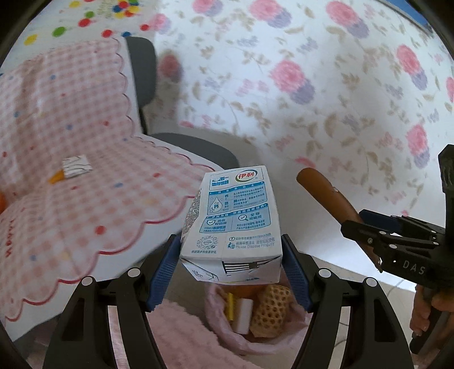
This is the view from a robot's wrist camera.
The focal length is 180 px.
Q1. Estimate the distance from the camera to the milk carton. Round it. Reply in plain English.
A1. 0.11 m or so.

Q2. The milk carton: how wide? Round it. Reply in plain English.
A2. About 0.07 m, judging by the image.

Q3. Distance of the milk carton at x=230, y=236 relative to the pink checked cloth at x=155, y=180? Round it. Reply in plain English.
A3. Just about 0.22 m.

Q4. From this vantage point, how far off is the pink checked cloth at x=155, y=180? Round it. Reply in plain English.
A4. 0.28 m.

